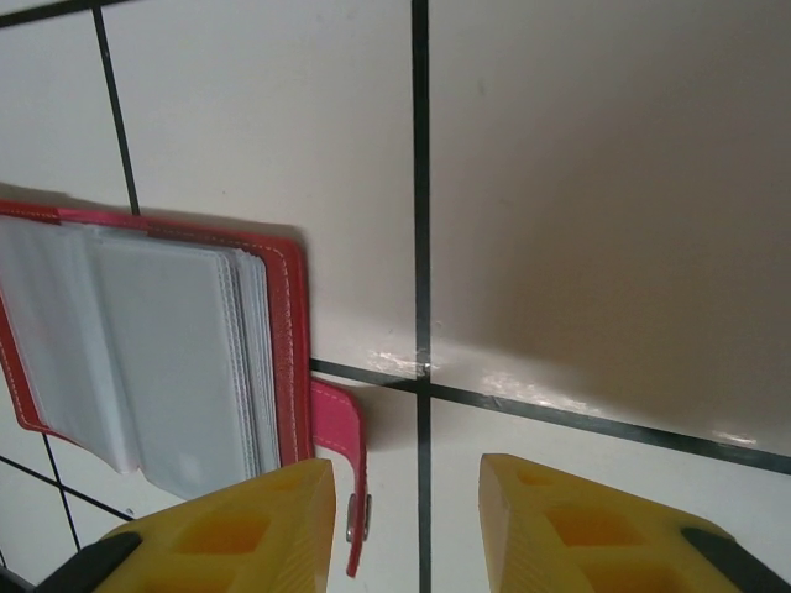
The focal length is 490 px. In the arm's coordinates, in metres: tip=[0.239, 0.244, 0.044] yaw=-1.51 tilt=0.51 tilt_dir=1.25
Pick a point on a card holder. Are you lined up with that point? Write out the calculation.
Card holder: pixel (161, 346)
Going straight down, the gripper lands at: (466, 406)
Offset right in the picture: about -0.100 m
Offset up in the picture: about 0.003 m
Picture right, in the arm's axes = (cos(yaw), sin(yaw)) = (cos(-1.51), sin(-1.51)) = (0.061, -0.998)
Picture up, in the arm's axes = (-sin(yaw), cos(yaw)) = (0.998, 0.061)
Move = offset right * picture right + offset up * picture up = -0.100 * (0.061, -0.998) + 0.003 * (0.998, 0.061) = (-0.003, 0.100) m
New position = tip + move = (0.239, 0.244) + (-0.003, 0.100) = (0.236, 0.344) m
Length of the move = sqrt((-0.003)^2 + 0.100^2) = 0.100 m
Lined up (within 0.02 m)? 0.100 >= 0.02, so no
